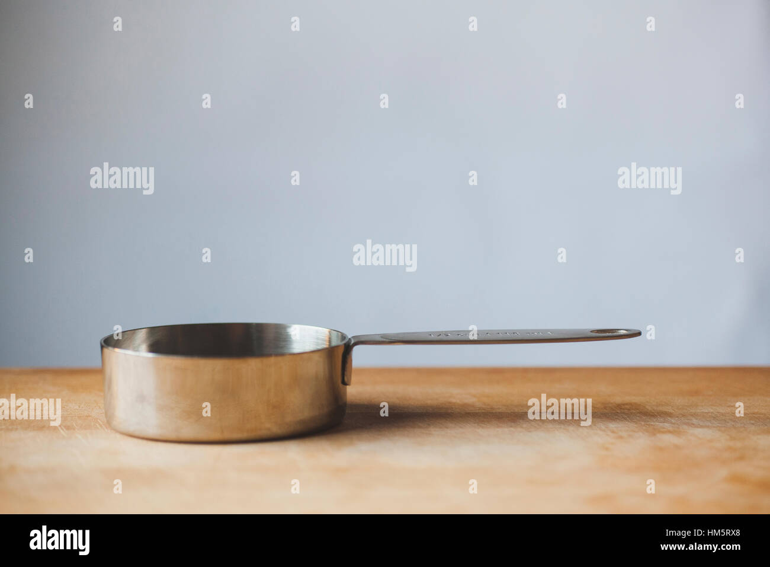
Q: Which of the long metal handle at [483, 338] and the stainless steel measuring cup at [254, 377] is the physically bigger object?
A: the stainless steel measuring cup
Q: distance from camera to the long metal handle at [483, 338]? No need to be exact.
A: approximately 36 centimeters
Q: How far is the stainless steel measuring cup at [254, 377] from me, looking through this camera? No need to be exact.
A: approximately 35 centimeters
